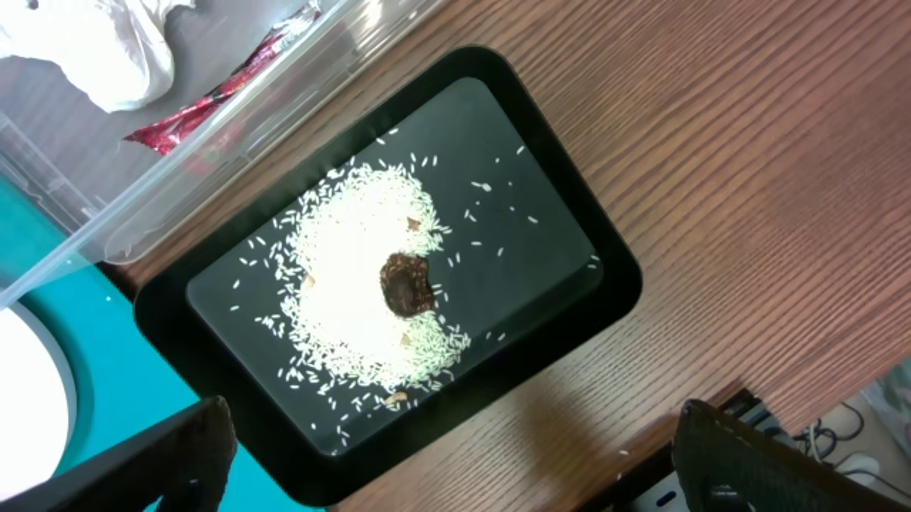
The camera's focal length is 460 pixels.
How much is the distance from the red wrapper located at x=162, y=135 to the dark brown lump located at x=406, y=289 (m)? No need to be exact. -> 0.17m
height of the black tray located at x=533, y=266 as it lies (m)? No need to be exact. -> I'd say 0.03m.
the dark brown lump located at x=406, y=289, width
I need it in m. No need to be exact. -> 0.03m
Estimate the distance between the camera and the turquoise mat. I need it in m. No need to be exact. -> It's roughly 0.33m from the lens.
